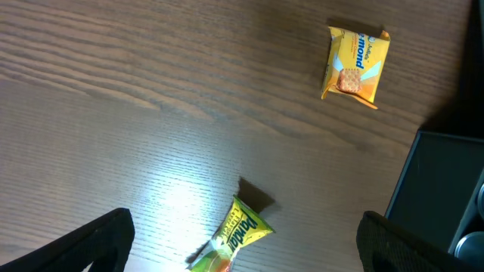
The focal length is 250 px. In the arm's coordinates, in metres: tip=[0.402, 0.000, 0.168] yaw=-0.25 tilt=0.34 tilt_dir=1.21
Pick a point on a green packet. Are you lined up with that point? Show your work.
Green packet: at (244, 227)
Spot straight below the gripper: (236, 147)
Error right in the picture ~ 0.008 m
Error up in the picture ~ -0.076 m
Picture right, in the arm's axes = (cos(yaw), sin(yaw)) = (cos(-0.25), sin(-0.25)) = (0.969, -0.247)
Picture up, in the arm's axes = (-sin(yaw), cos(yaw)) = (0.247, 0.969)
Move = error right * picture right + error up * picture up = 0.008 * (0.969, -0.247) + (-0.076) * (0.247, 0.969) = (-0.011, -0.076) m
Goal = tip + move = (0.402, 0.000) + (-0.011, -0.076) = (0.391, -0.076) m
Distance to move = sqrt((-0.011)**2 + (-0.076)**2) = 0.077 m
Lined up (within 0.02 m)? 0.077 >= 0.02, so no
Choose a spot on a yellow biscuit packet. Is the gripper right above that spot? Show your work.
Yellow biscuit packet: at (358, 50)
Spot straight below the gripper: (236, 147)
Error right in the picture ~ 0.115 m
Error up in the picture ~ 0.100 m
Picture right, in the arm's axes = (cos(yaw), sin(yaw)) = (cos(-0.25), sin(-0.25)) = (0.969, -0.247)
Picture up, in the arm's axes = (-sin(yaw), cos(yaw)) = (0.247, 0.969)
Move = error right * picture right + error up * picture up = 0.115 * (0.969, -0.247) + 0.100 * (0.247, 0.969) = (0.136, 0.068) m
Goal = tip + move = (0.402, 0.000) + (0.136, 0.068) = (0.538, 0.068) m
Distance to move = sqrt(0.136**2 + 0.068**2) = 0.152 m
Lined up (within 0.02 m)? 0.152 >= 0.02, so no
